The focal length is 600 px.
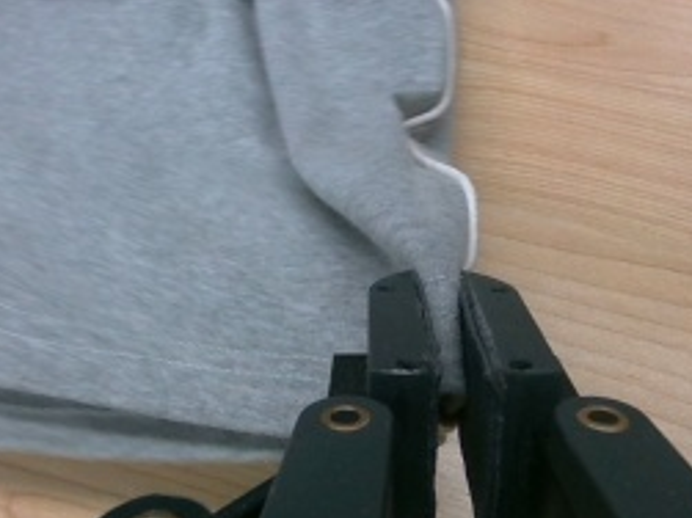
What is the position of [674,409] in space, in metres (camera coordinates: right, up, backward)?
(0.089, -0.041, -0.155)

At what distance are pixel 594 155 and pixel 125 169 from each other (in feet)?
0.509

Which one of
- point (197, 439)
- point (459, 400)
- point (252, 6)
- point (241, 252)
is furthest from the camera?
point (252, 6)

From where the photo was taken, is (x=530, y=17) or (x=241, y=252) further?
(x=530, y=17)

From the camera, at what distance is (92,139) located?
0.203 meters

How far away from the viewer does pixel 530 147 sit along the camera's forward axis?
0.674 ft

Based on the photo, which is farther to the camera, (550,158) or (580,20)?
(580,20)

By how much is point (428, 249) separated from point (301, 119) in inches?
2.94

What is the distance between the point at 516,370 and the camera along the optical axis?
0.074 metres

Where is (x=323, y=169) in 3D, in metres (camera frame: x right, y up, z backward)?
(-0.006, 0.025, -0.167)

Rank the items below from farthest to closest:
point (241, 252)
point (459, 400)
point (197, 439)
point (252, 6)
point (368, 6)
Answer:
point (252, 6) > point (368, 6) > point (241, 252) > point (197, 439) > point (459, 400)

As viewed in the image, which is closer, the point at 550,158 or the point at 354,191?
the point at 354,191

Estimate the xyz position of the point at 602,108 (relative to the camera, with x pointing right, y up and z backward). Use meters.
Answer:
(0.093, 0.055, -0.214)

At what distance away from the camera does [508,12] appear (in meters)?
0.243

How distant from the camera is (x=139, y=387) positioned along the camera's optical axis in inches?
5.81

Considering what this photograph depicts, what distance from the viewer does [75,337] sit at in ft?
0.527

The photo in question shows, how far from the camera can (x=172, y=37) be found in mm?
224

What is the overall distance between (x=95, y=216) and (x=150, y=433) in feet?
0.246

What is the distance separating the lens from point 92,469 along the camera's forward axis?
0.146 metres

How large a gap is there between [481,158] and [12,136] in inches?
6.12

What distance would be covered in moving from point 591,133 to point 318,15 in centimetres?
10.2

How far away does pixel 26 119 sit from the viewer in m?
0.208
